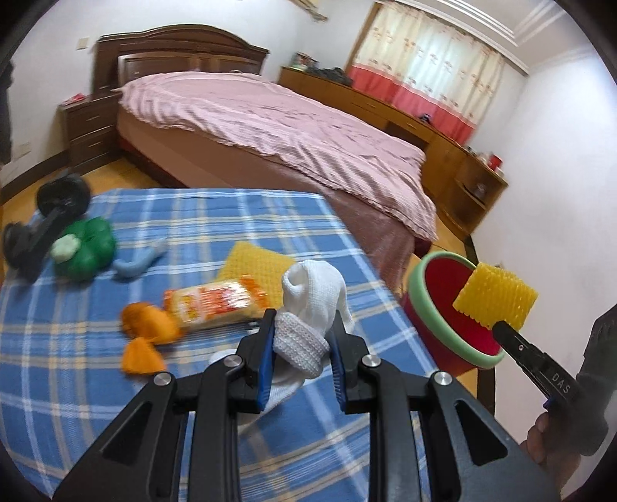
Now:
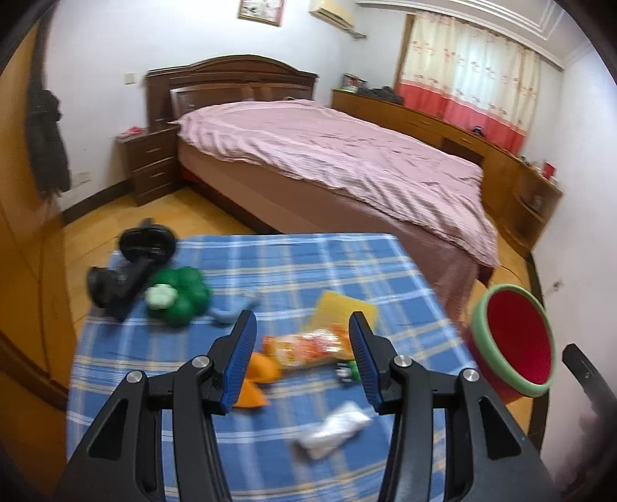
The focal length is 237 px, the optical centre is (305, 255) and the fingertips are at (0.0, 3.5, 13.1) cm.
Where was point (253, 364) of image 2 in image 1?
[150, 321]
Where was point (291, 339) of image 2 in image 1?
[194, 292]
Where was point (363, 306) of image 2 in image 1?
[280, 260]
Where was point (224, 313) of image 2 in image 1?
[127, 265]
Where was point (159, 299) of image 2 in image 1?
[62, 249]
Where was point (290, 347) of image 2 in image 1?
[192, 301]
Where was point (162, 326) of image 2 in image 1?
[68, 284]
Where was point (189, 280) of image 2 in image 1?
[96, 231]
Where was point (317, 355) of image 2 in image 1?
[222, 311]
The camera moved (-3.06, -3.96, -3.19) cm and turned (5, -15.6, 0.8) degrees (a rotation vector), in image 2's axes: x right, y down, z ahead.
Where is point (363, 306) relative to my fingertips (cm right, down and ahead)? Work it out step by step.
Match in image 1: (280, 260)
Lens distortion: too large to triangulate
Depth by eye ≈ 30.5 cm
Right of the camera ≈ 7.7 cm
Down from the camera ≈ 6.8 cm
Offset = (right, down, depth) - fingertips = (7.7, 6.8, 30.5) - (0.0, 3.5, 13.1) = (7.7, 3.3, 17.4) cm
Would the fingertips close on that exact spot? no
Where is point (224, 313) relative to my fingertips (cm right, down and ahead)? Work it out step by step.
Match in image 1: (127, 265)
Lens distortion: too large to triangulate
Depth by eye ≈ 27.5 cm
Right of the camera ≈ -10.1 cm
Down from the camera ≈ 7.2 cm
Offset = (right, down, depth) - fingertips = (-10.1, 7.2, 27.5) - (0.0, 3.5, 13.1) = (-10.1, 3.7, 14.4) cm
Would the fingertips close on that exact spot? no
